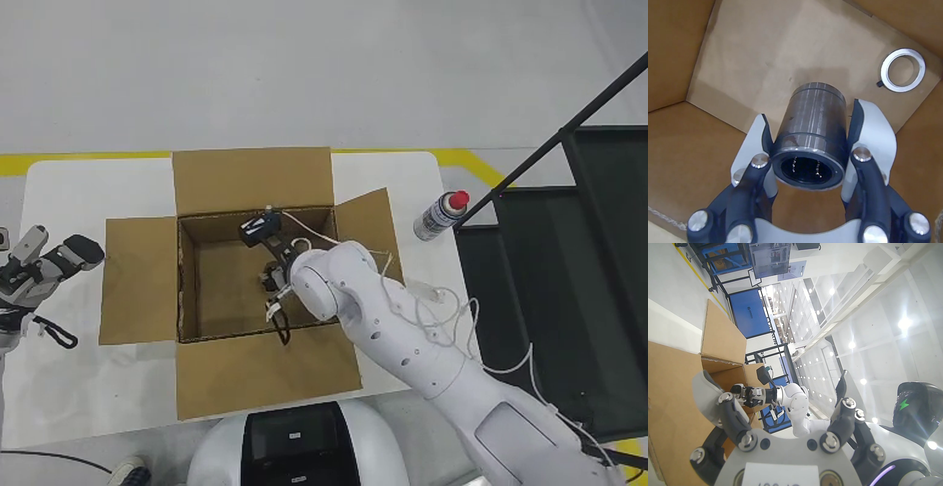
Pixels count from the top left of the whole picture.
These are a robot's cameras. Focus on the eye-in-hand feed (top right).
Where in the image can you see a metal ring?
(902, 69)

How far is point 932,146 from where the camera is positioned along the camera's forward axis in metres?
0.161

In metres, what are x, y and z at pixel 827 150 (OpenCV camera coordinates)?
(0.017, 0.016, 0.097)

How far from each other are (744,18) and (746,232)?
231 mm

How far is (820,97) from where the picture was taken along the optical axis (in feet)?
0.409

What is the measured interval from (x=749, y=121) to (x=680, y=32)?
5.20 inches

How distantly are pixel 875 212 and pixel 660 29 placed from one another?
23.0 centimetres

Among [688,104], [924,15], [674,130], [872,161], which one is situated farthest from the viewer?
[688,104]

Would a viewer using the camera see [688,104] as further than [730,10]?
Yes

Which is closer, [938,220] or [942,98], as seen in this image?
[938,220]

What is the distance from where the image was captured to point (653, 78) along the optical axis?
0.199m

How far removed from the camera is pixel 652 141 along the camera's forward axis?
19.1cm

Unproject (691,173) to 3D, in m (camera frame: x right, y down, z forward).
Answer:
(-0.102, 0.051, 0.182)

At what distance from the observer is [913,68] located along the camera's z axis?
0.196m

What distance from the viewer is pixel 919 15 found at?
12.6 cm

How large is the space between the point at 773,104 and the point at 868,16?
0.162 m

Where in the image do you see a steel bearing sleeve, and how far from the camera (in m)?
[811,112], 0.114 m

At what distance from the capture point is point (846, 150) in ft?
0.332

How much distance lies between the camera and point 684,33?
20.3 cm
